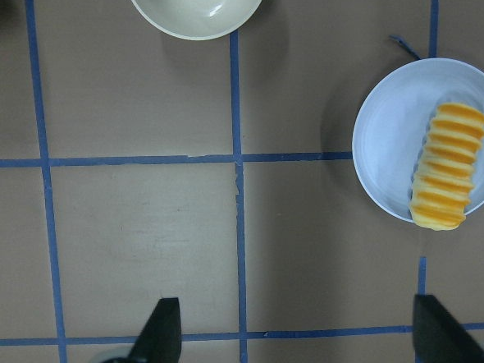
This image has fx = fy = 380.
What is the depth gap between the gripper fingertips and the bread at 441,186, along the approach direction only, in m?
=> 0.281 meters
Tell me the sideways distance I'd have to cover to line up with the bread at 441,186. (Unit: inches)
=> 7.4 inches right
